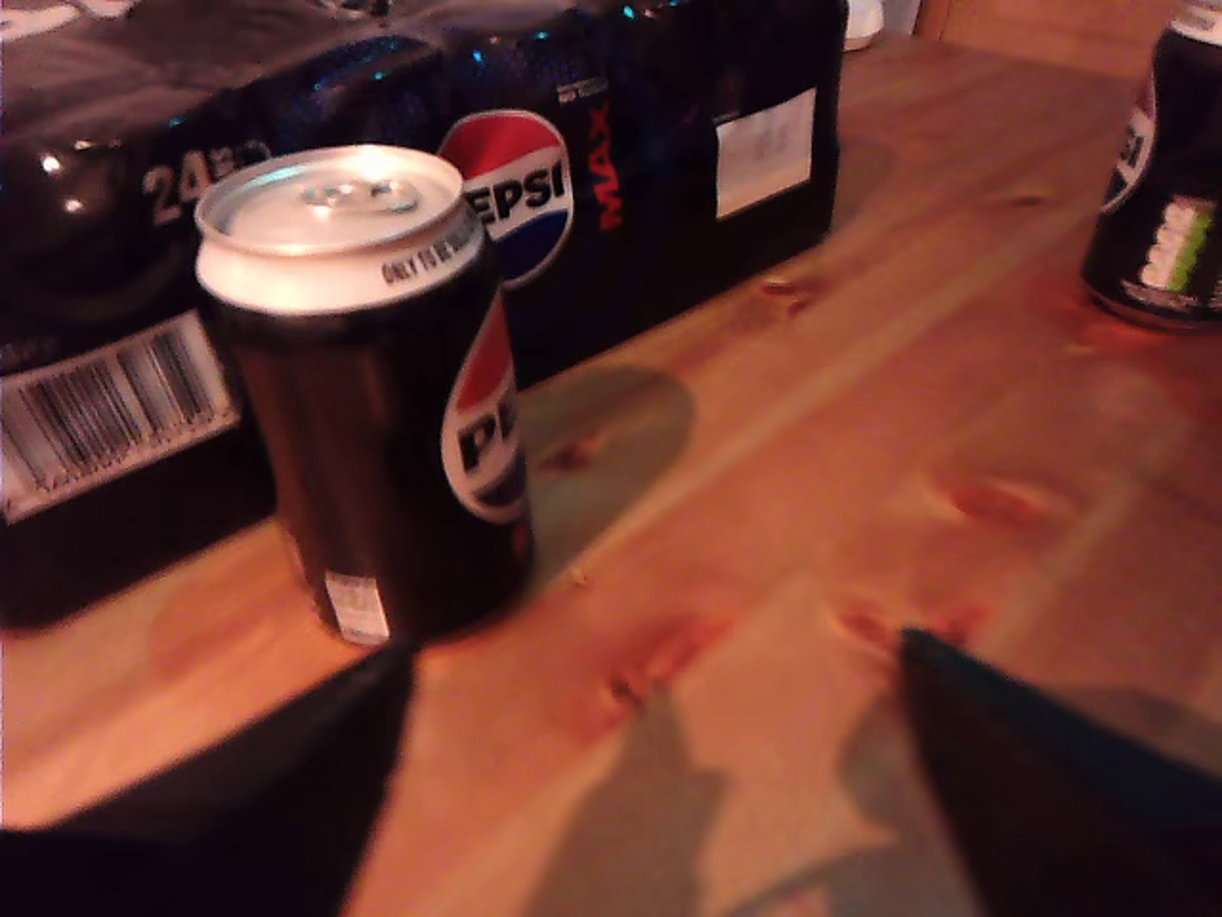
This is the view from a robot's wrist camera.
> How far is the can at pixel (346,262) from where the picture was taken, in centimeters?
16.4 centimeters
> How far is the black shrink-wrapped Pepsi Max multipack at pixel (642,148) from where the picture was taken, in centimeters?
31.3 centimeters
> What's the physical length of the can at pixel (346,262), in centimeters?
12.1 centimeters
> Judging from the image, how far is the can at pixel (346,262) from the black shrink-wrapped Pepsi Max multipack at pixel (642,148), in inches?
7.0 inches
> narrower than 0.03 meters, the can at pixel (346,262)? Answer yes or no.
no
